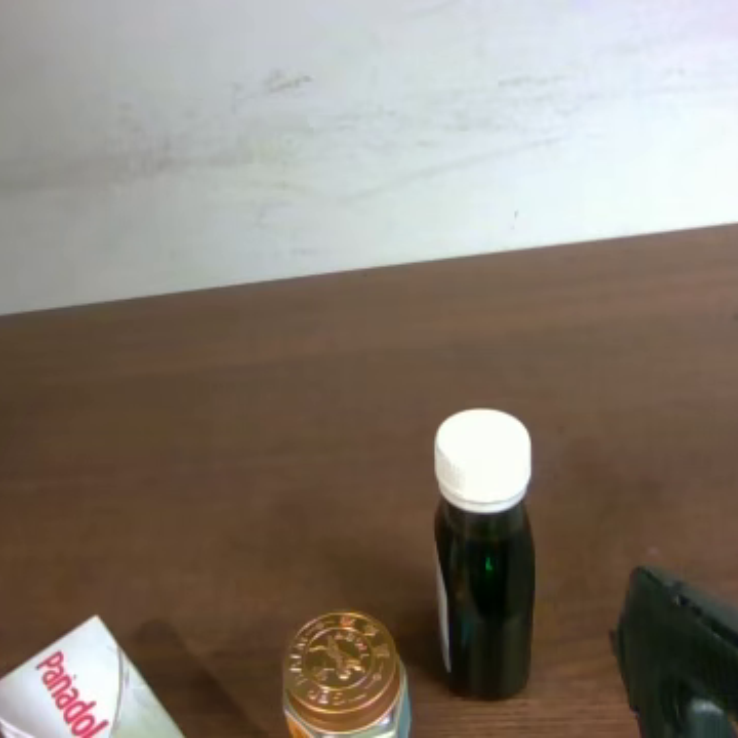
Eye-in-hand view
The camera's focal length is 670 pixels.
(1) Is the Euclidean distance from the gripper fingertips to the gold-capped jar at most 0.071 meters?
Solution: no
(2) Seen in this image, does the gripper lie right or left of the dark bottle?
Solution: left
(3) From the gold-capped jar, is the dark bottle down or up in the frame?
Solution: up
(4) Moving the gripper 0.07 meters ahead, are its fingertips left short of the dark bottle?
Solution: yes
